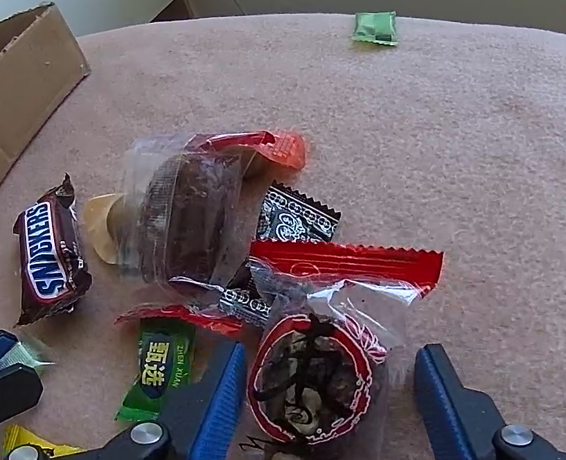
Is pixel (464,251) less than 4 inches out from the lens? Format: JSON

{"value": false}

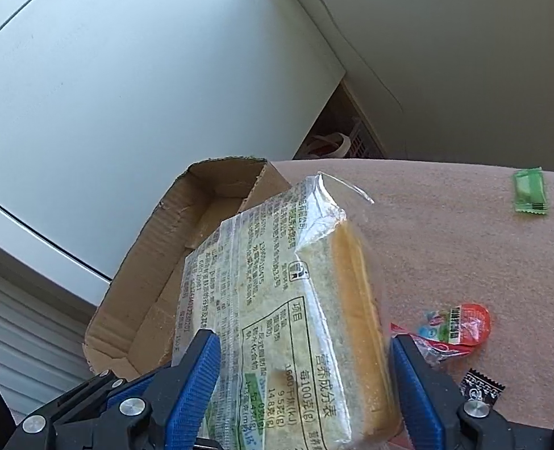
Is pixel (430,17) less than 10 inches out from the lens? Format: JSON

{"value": false}

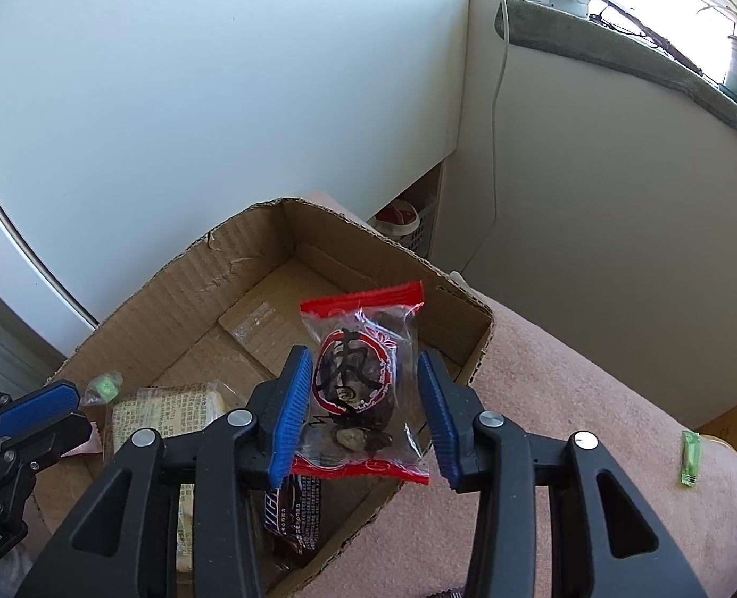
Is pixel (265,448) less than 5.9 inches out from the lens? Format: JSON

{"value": true}

